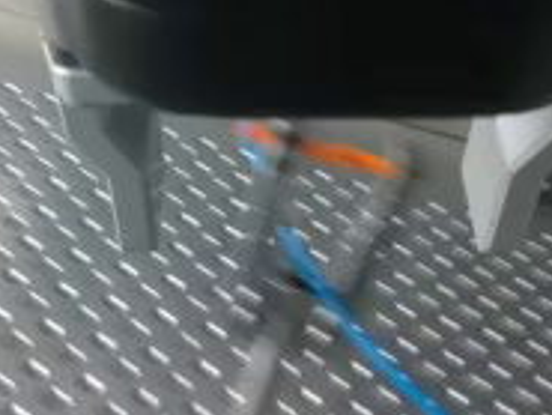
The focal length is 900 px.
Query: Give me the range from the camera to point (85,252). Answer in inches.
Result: about 14.7 in
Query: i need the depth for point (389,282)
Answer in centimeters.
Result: about 40.9 cm
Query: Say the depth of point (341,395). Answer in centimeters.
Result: about 35.4 cm
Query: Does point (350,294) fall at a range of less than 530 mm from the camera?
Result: yep
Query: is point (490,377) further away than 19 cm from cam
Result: yep
